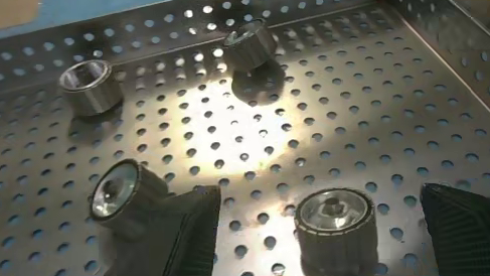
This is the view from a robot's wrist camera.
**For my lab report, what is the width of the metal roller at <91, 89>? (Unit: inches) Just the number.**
1.4

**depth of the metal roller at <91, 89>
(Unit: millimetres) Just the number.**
257

